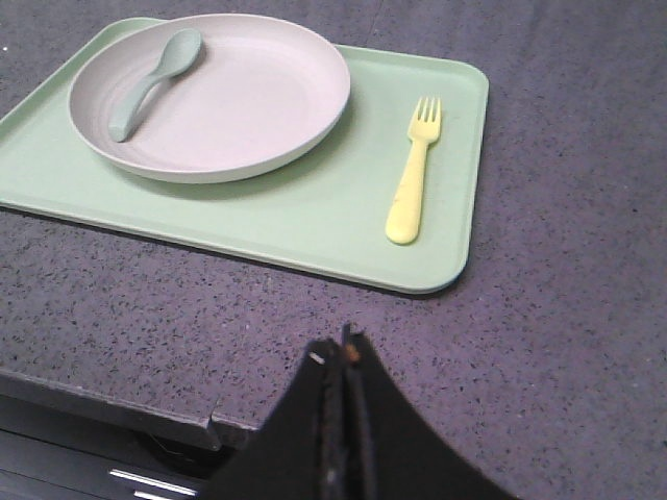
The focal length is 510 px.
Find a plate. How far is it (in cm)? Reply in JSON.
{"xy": [250, 104], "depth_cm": 44.4}
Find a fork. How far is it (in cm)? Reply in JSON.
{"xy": [412, 172], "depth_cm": 38.1}
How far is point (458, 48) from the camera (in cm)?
51.4
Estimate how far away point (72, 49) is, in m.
0.51
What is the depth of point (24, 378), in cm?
28.3
